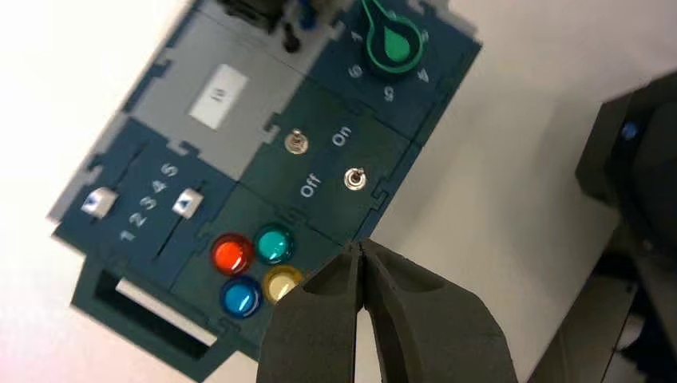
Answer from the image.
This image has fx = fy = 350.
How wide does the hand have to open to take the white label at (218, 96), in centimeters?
Roughly 3 centimeters
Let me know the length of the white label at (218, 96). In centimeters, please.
Roughly 5 centimeters
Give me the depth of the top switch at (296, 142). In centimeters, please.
Roughly 27 centimeters
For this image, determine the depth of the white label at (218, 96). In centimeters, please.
Roughly 27 centimeters
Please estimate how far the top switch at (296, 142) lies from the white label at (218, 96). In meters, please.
Roughly 0.07 meters
